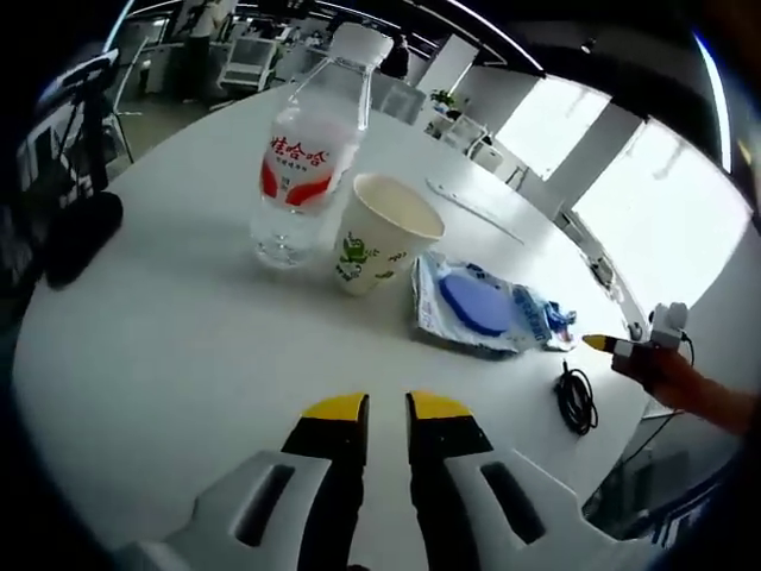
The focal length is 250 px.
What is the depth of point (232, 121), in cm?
29.6
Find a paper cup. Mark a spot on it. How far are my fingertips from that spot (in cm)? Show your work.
Where the fingertips would meet: pixel (382, 380), depth ≈ 12.4 cm
Paper cup: pixel (389, 225), depth ≈ 14.9 cm
Forward = object depth - fingertip depth = 14.9 - 12.4 = 2.5 cm
Right of the fingertips ≈ 0.3 cm
Down from the fingertips ≈ -8.6 cm
Straight-line distance = √(forward² + right² + down²) = √(2.5² + 0.3² + (-8.6)²) = 9.0 cm
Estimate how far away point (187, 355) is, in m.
0.11
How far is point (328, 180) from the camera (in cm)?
13.4
